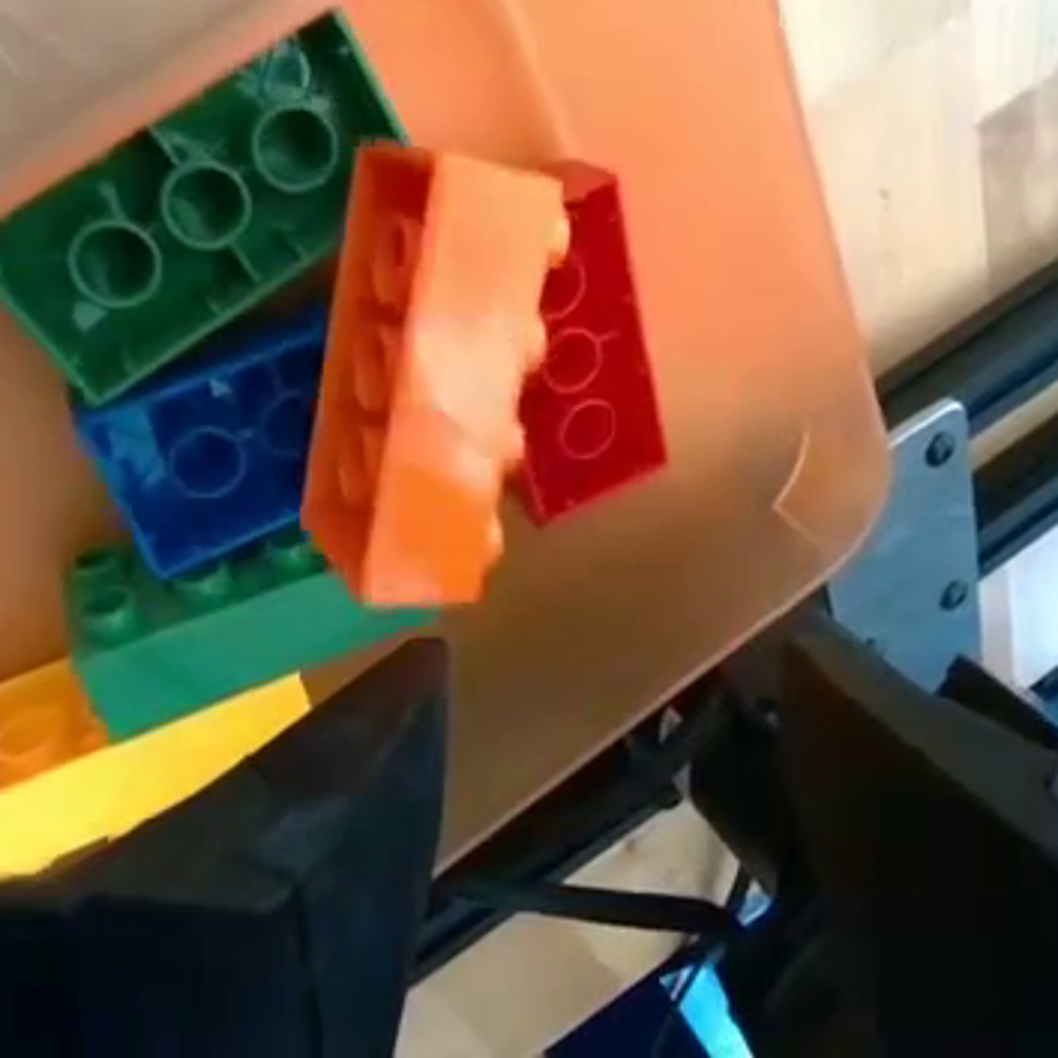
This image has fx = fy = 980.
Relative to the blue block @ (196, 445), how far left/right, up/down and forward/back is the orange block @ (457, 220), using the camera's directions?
right 4.6 centimeters, then up 2.8 centimeters, then back 3.1 centimeters
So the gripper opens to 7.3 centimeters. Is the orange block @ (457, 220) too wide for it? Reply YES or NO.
NO
